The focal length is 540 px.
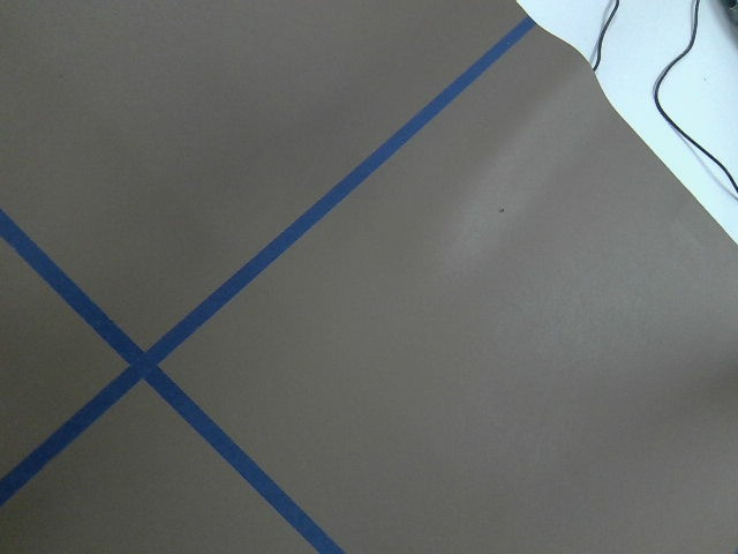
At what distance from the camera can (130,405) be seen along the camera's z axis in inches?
11.75

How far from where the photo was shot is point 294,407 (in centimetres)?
32.4

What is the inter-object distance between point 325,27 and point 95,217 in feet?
0.679

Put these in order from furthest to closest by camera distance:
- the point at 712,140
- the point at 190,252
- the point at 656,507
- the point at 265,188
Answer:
the point at 712,140
the point at 656,507
the point at 265,188
the point at 190,252

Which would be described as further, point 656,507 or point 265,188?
point 656,507

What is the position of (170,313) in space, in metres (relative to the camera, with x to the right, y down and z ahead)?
(-0.117, 0.020, 0.314)

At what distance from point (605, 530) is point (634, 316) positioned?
0.509 ft

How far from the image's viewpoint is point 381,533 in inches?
12.71

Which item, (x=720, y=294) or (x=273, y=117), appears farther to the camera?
(x=720, y=294)

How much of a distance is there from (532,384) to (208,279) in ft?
0.749

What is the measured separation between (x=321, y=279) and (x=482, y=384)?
0.130 metres

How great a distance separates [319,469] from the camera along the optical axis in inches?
12.61

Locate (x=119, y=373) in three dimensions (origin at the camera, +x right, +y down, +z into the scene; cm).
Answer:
(-14.0, 5.3, 30.0)

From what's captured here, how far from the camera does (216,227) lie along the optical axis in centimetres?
33.2

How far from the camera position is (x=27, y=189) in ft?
1.004

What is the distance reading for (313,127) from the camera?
365mm

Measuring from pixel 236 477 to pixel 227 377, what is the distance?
2.22 inches

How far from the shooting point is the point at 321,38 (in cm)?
38.1

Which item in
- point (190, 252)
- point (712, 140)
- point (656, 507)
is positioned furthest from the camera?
point (712, 140)

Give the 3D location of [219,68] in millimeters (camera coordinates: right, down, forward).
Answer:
(-99, -140, 355)

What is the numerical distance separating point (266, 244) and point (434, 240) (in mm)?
116

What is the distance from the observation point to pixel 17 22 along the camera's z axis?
0.324 m

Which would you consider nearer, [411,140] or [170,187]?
[170,187]
